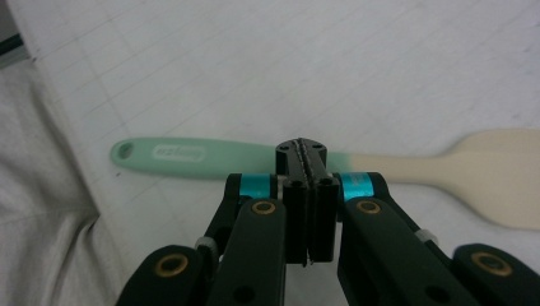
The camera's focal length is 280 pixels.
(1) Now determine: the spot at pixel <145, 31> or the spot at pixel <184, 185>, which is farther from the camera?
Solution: The spot at pixel <145, 31>
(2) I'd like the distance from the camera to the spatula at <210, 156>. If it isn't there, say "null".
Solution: 12.5 cm
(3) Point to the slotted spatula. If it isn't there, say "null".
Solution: null
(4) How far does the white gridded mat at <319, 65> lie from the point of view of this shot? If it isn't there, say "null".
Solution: 14.1 cm
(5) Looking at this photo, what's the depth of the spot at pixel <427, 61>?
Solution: 13.5 cm
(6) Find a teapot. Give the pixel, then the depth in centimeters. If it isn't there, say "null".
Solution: null
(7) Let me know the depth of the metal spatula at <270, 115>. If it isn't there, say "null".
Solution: null
